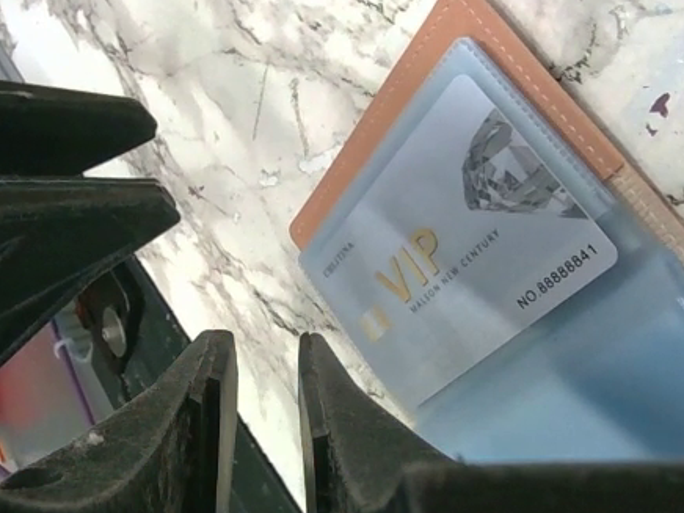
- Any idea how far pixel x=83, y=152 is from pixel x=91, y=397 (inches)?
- 12.9 inches
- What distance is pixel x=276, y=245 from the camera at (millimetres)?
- 254 millimetres
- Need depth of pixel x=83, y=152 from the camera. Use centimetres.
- 18.3 centimetres
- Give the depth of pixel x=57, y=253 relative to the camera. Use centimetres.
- 16.0 centimetres
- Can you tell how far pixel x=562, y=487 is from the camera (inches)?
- 1.3 inches
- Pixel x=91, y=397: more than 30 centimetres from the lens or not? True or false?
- True
